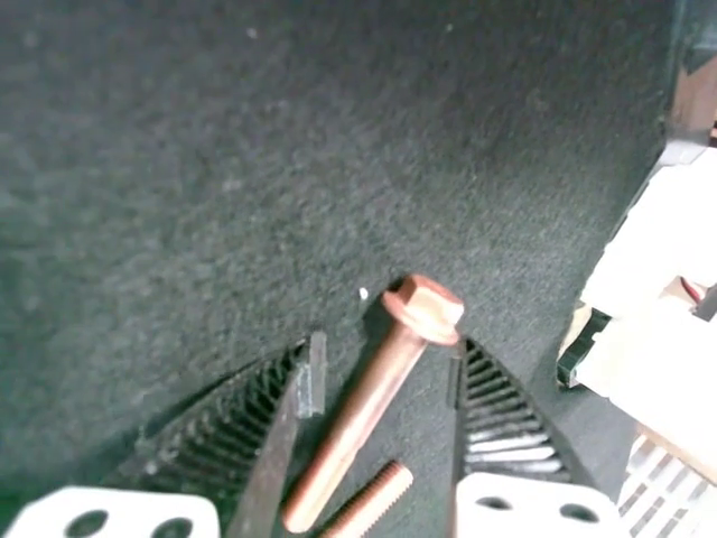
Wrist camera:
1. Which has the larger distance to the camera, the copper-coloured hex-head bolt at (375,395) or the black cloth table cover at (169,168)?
The copper-coloured hex-head bolt.
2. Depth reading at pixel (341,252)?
4.7 in.
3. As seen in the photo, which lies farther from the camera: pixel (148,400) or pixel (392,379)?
Pixel (392,379).
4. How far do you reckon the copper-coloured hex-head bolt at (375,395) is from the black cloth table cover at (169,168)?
3.2 in.
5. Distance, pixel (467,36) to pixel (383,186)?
1.5 in.
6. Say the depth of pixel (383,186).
4.7 in.
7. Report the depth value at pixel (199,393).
4.4 in.
